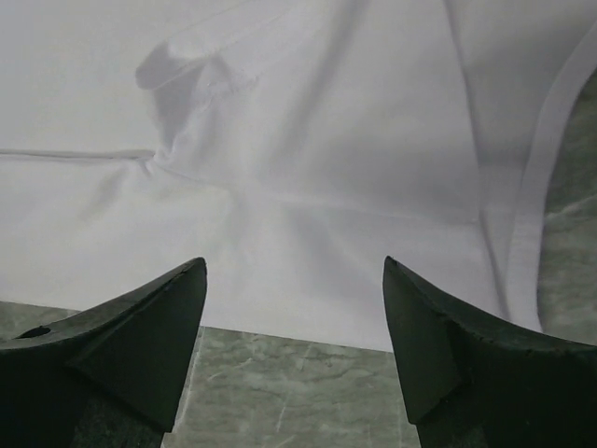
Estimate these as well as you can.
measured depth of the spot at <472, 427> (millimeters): 72
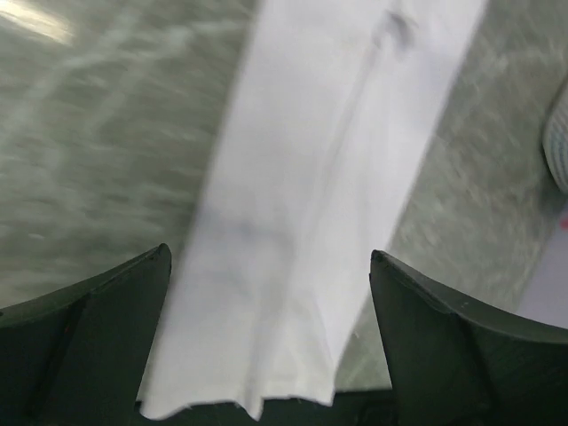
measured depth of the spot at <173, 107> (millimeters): 227
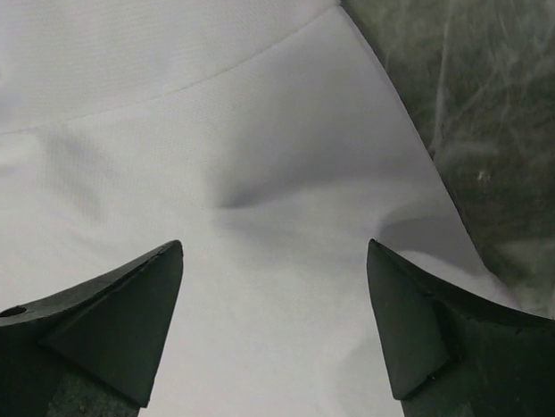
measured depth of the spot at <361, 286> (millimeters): 169
